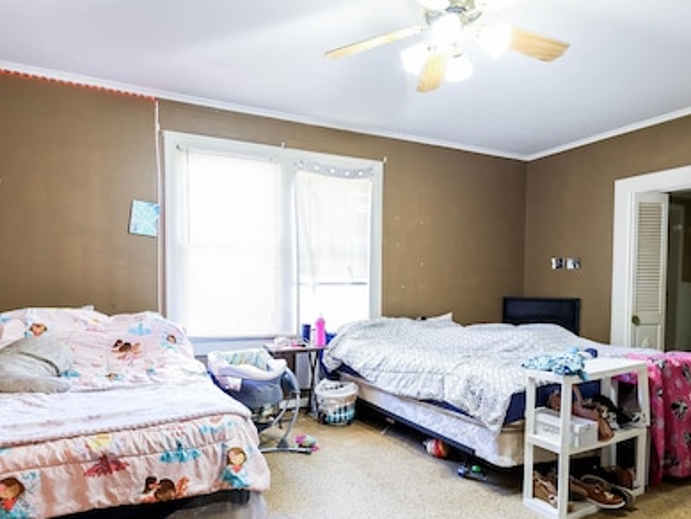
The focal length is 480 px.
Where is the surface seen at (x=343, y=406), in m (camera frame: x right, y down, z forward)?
(-0.02, 1.16, 3.66)

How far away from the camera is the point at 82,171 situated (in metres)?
3.33

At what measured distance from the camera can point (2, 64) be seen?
309 centimetres

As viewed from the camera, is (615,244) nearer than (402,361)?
No

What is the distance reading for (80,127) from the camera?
11.0 ft

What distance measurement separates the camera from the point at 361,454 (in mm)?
3050

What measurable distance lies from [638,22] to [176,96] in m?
2.94

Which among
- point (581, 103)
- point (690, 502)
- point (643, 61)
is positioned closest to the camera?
point (690, 502)

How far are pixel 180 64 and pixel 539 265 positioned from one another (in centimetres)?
395

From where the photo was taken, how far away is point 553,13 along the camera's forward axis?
2631mm

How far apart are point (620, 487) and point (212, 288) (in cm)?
293

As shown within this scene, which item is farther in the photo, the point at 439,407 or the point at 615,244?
the point at 615,244

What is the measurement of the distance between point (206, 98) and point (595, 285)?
12.5 ft

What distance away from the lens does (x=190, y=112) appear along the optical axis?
371 centimetres

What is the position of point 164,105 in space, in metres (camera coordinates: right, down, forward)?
(-1.37, -1.13, 3.62)

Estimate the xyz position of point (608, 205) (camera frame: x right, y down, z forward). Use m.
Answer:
(2.36, -0.46, 4.58)

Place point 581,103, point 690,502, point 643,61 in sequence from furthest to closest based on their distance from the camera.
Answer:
point 581,103
point 643,61
point 690,502

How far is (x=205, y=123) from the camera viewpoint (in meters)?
3.75

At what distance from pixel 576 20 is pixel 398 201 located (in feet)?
7.02

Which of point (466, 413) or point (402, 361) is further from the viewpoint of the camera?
point (402, 361)

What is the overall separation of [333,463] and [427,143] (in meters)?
3.16

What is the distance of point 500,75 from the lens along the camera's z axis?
3329 millimetres

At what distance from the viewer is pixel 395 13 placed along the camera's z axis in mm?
2608
